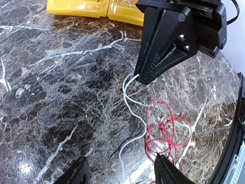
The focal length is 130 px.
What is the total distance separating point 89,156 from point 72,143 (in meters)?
0.027

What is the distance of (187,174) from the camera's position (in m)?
0.177

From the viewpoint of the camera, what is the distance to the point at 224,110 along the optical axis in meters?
0.275

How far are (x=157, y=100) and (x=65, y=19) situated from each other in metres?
0.242

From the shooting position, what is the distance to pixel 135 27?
0.280 m

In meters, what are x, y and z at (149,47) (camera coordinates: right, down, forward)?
(0.026, -0.043, 0.123)

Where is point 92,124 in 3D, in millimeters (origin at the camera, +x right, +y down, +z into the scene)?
(-40, 43, 168)

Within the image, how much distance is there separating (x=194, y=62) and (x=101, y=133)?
0.284 metres

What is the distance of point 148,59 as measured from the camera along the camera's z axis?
0.125 m

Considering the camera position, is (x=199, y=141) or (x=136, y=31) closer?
(x=199, y=141)

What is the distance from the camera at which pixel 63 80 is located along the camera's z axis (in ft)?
0.589

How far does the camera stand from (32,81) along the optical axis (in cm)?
16.2

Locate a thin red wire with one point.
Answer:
[164,132]

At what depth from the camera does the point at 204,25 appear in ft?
0.315

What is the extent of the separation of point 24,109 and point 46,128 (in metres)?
0.042

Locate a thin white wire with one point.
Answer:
[131,111]

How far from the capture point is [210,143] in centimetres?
21.8

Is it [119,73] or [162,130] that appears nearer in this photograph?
[162,130]
